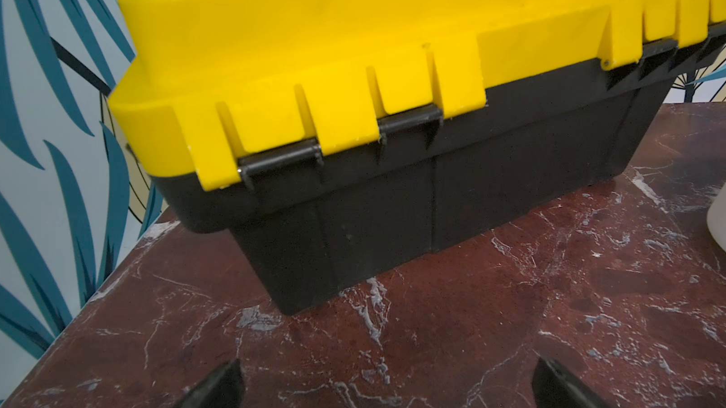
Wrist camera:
- From fingertips to the storage box near (359, 99), what's the distance? Tell me briefly.
- About 9.1 cm straight-line.
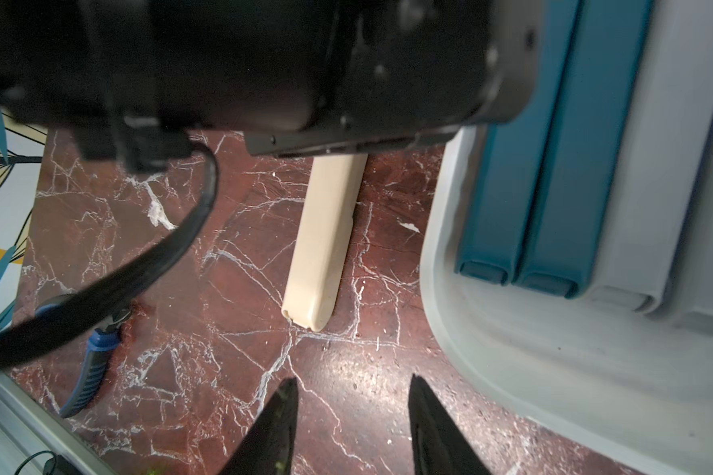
- From fingertips to the blue-handled pliers, what's the distance? Tell me briefly.
- About 29.9 cm straight-line.
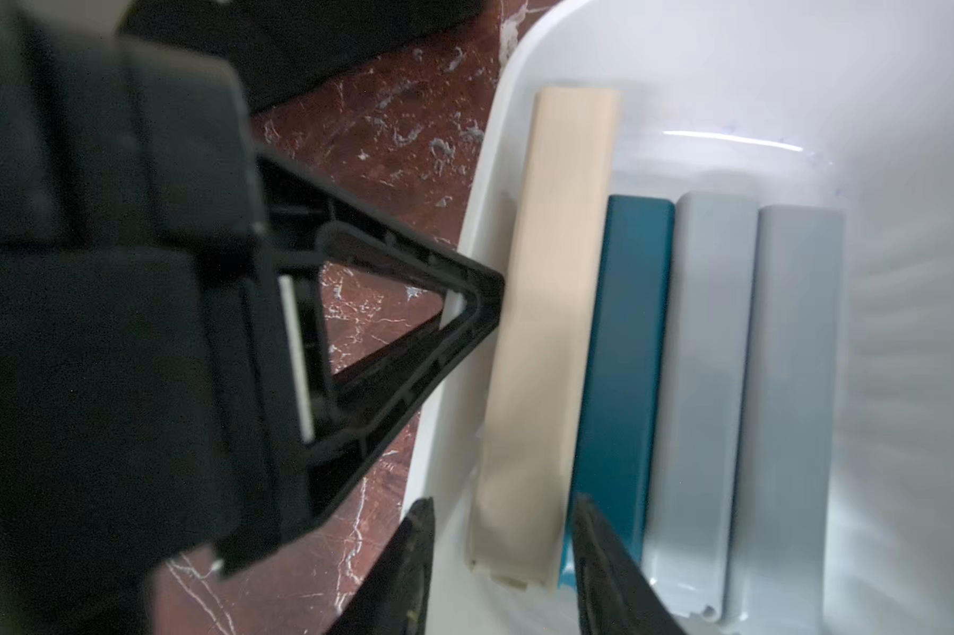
- From fingertips to the white storage box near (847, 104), what's the distance? Tell me briefly.
- About 18.3 cm straight-line.
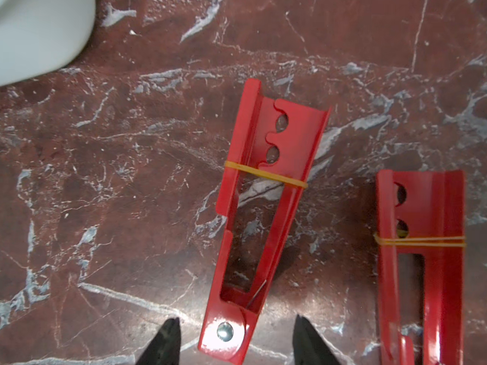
- From fingertips to the white storage box near (21, 29), what's the distance? Tell me briefly.
- About 16.4 cm straight-line.
